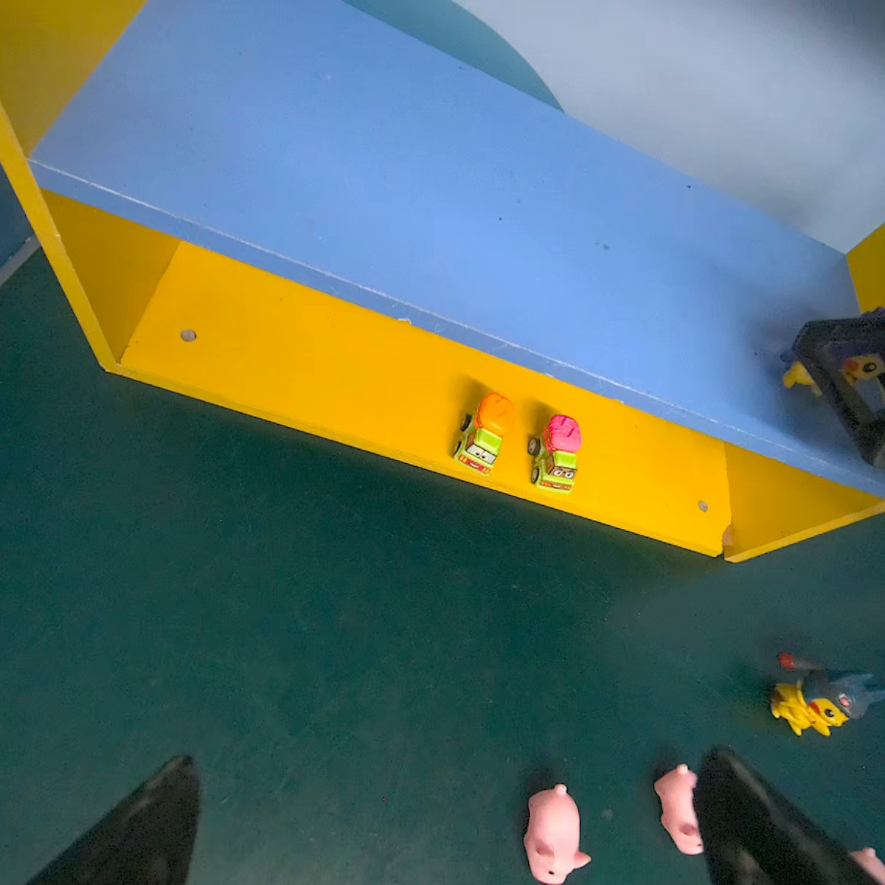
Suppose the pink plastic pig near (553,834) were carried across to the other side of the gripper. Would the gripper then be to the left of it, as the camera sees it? no
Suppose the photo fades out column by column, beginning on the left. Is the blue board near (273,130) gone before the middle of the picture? yes
